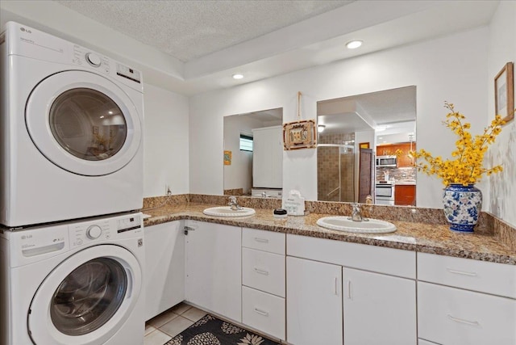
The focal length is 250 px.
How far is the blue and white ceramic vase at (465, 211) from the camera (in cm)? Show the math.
Edge pixels: (461, 184), (461, 232)
True size ~ 27.4 cm
Size in the image = 232 - 184 = 48 px
Depth = focal length * true size / size in the image = 250 * 27.4 / 48 = 142.7 cm
